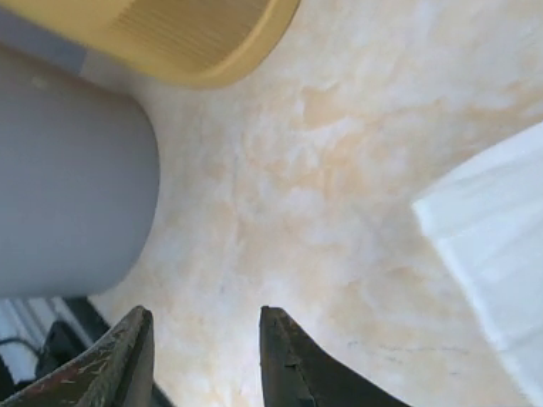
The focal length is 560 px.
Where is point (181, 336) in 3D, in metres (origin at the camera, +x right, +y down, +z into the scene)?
(-0.069, 0.102, 0.418)

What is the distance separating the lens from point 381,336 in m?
0.310

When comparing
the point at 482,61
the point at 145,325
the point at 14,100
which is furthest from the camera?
the point at 14,100

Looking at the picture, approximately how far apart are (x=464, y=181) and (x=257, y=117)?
0.548 feet

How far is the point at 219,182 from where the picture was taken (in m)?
0.418

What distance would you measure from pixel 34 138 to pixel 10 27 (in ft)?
0.896

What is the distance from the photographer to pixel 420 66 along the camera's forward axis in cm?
32.4

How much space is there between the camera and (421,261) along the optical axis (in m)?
0.303

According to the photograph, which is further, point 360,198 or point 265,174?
point 265,174

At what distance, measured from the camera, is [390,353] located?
305mm

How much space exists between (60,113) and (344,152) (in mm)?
211

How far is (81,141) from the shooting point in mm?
413

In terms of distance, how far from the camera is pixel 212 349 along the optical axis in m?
0.394

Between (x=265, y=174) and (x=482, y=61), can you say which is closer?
(x=482, y=61)

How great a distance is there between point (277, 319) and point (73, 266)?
1.122 ft

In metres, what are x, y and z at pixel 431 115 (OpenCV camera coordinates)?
(0.086, -0.047, 0.314)

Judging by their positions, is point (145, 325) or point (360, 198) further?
point (360, 198)

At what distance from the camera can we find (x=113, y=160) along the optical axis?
0.434 meters

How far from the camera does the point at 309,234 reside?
35.5 cm

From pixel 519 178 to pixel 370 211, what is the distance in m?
0.089

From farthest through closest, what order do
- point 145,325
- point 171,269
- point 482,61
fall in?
point 171,269 > point 482,61 > point 145,325

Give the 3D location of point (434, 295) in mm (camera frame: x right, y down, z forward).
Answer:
(84, 48, 295)

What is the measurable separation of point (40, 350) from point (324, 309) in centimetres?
33.5
